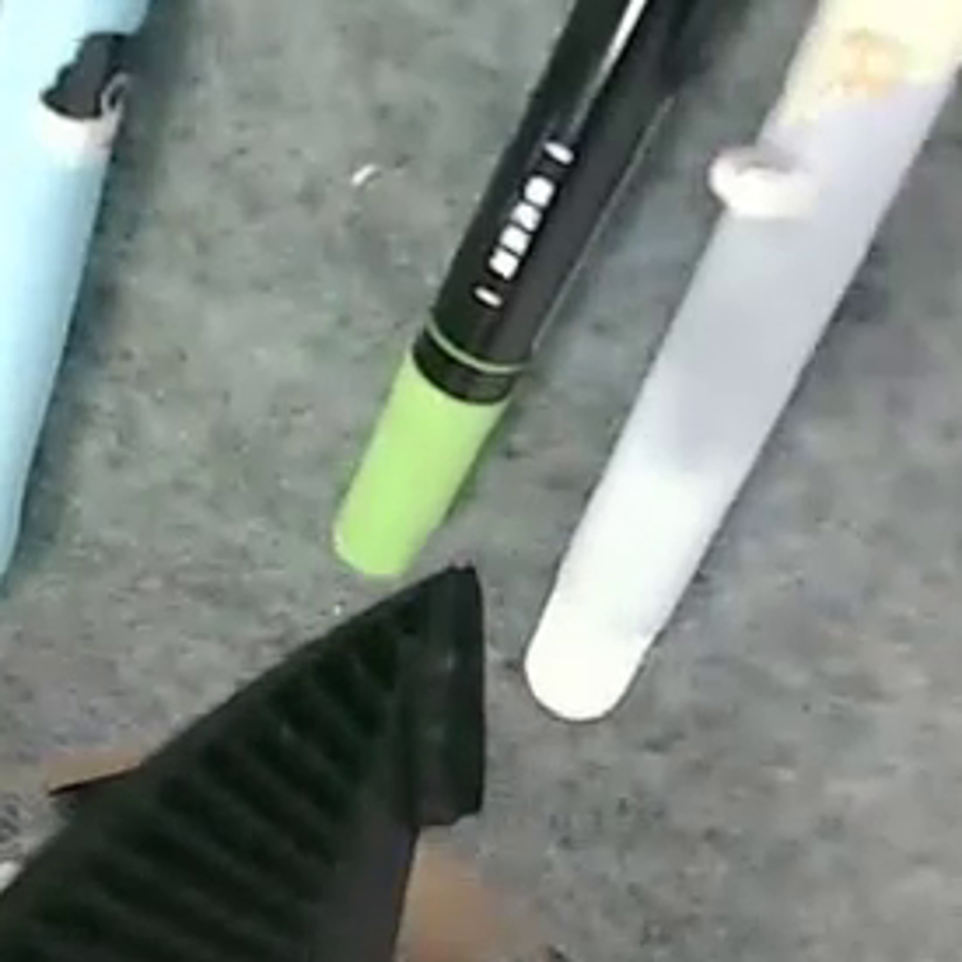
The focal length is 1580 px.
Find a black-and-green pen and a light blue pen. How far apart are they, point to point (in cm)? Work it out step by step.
Black-and-green pen: at (571, 166), depth ≈ 13.9 cm
Light blue pen: at (82, 26), depth ≈ 13.1 cm
Difference in the image plane ≈ 4.2 cm
Depth difference = 13.9 − 13.1 = 0.8 cm
Distance = √(difference in the image plane² + depth difference²) = √(4.2² + 0.8²) = 4.3 cm
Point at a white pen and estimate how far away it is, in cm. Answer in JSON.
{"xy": [869, 131], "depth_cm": 13.5}
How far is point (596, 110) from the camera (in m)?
0.135
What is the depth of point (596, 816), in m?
0.193
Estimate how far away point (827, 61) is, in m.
0.133
